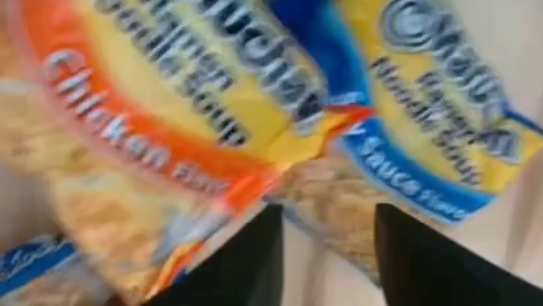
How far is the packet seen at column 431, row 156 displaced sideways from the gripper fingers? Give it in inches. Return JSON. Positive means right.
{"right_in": 1.8}

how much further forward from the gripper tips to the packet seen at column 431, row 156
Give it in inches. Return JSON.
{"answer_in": 2.6}

